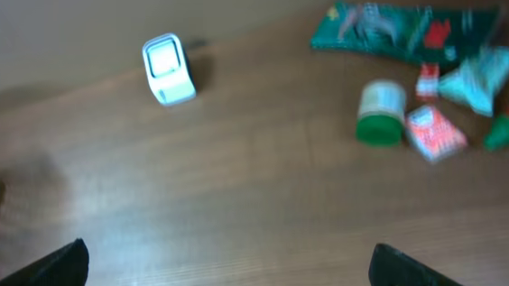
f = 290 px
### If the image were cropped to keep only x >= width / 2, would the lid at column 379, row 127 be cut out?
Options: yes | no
no

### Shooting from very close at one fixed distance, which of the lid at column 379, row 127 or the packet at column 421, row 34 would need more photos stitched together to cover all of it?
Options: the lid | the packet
the packet

